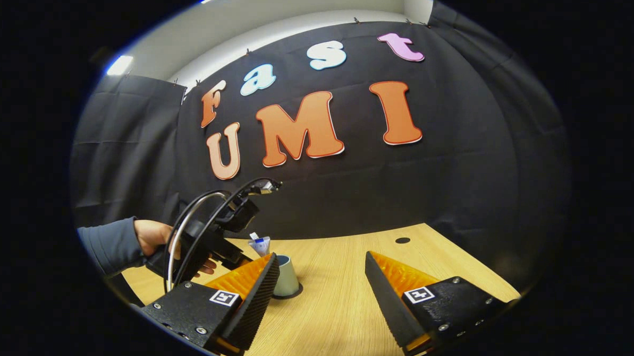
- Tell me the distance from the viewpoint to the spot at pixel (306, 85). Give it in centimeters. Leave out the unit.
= 64.2
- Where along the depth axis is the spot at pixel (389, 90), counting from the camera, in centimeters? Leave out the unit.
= 52.6
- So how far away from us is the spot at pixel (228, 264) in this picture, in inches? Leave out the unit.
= 9.5
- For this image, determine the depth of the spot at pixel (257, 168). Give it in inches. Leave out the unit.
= 29.8
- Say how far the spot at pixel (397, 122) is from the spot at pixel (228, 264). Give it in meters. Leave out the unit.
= 0.670
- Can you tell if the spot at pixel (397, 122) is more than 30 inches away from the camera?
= no
